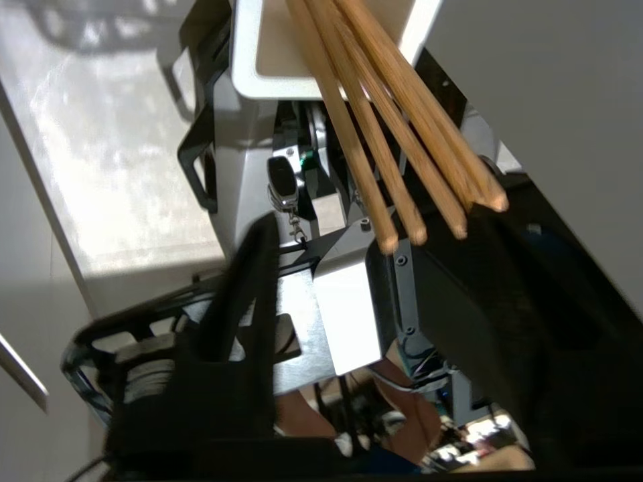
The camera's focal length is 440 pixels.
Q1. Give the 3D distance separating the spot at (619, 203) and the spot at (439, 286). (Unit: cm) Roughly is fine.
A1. 22 cm

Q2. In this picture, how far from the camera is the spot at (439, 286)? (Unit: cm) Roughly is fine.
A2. 39 cm

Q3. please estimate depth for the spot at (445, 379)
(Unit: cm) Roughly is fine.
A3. 51 cm

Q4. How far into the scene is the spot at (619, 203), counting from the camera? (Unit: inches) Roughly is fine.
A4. 7 in

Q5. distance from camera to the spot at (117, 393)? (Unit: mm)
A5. 377 mm

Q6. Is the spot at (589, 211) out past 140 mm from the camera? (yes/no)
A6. yes

